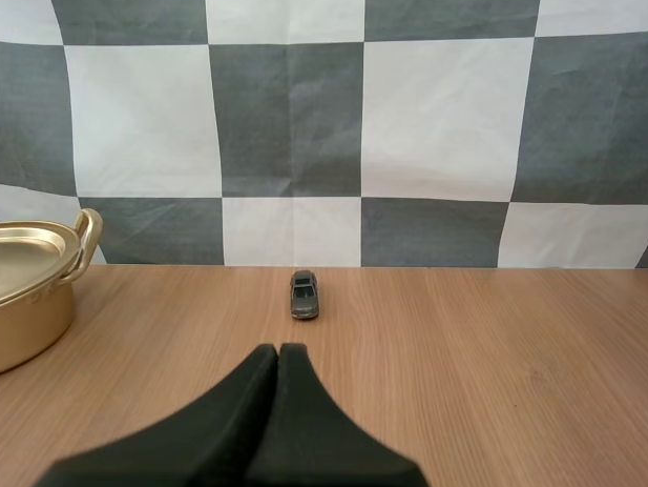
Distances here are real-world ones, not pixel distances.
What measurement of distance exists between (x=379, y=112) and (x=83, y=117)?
0.314m

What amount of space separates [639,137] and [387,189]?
0.245 metres

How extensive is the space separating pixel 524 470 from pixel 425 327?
5.59 inches

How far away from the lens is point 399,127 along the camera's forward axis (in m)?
0.416

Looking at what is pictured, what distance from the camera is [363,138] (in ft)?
1.394

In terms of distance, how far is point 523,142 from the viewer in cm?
40.4

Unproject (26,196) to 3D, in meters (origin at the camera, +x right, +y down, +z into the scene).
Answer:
(-0.343, -0.055, 0.468)

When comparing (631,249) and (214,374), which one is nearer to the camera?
(214,374)

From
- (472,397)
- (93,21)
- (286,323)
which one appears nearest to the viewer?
(472,397)

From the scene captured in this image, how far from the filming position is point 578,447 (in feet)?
0.843

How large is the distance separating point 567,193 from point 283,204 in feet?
0.986

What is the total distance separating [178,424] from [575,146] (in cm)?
44.6

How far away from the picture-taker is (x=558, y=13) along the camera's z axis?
1.187 ft

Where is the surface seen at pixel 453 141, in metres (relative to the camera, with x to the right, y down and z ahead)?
(0.131, -0.104, 0.414)

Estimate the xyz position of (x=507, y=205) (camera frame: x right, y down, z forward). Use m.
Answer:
(0.195, -0.040, 0.431)

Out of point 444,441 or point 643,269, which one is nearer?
point 444,441

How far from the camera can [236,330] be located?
36.3 centimetres

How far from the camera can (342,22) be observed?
0.387 m

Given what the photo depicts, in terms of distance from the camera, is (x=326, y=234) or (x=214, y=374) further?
(x=326, y=234)

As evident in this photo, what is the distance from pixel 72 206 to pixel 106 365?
0.223 metres

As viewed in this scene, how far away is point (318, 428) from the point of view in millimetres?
69

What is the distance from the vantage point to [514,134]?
1.320ft

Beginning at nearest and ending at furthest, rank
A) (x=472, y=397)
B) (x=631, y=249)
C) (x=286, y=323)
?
(x=472, y=397)
(x=286, y=323)
(x=631, y=249)
